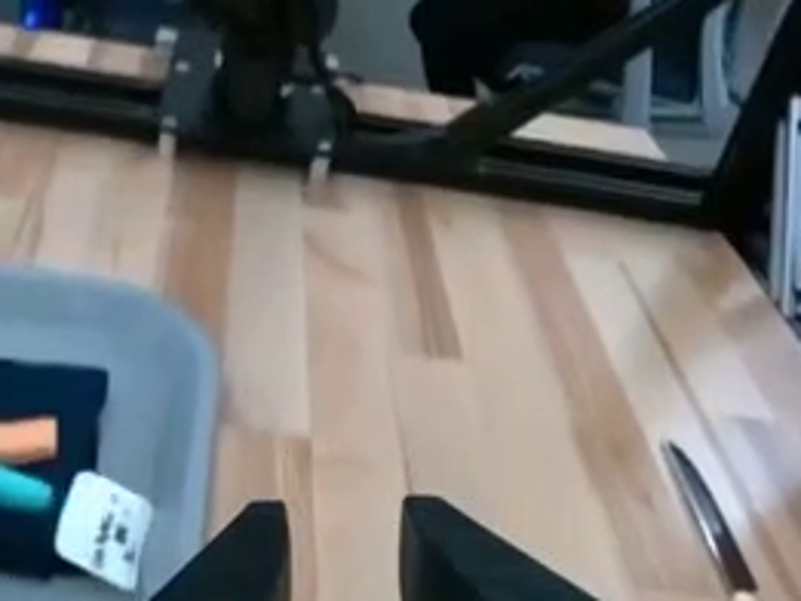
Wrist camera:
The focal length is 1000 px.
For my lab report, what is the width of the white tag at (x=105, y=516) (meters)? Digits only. 0.035
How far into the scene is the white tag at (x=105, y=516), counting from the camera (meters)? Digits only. 0.393
